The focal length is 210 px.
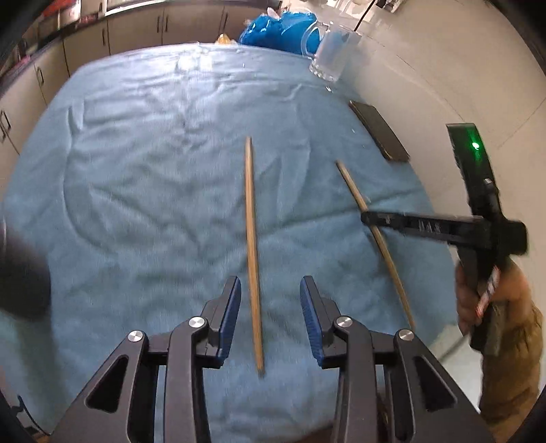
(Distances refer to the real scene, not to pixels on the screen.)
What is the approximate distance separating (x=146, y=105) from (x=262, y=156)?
0.19m

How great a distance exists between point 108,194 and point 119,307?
0.361 ft

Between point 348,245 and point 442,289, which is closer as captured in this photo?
point 348,245

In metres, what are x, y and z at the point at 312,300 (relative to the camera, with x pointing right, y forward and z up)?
(0.019, 0.094, -0.034)

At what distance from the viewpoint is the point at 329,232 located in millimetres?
211

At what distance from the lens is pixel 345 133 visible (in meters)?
0.30

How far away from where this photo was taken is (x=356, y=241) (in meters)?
0.22

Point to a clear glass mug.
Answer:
(329, 55)

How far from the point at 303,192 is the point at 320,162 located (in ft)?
0.20

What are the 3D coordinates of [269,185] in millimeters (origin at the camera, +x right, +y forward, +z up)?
(-2, 215, 45)

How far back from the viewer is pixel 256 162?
0.734ft

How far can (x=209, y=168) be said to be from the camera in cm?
20.4

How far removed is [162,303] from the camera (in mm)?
140

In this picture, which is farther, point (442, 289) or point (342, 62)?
point (342, 62)

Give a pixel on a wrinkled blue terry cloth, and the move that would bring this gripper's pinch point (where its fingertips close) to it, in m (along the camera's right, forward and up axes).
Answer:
(137, 170), offset (-0.138, 0.048, 0.094)

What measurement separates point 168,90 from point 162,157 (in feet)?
0.50

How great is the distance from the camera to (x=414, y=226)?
14.4 centimetres

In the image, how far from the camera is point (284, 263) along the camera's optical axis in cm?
18.3

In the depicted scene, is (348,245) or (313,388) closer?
(313,388)
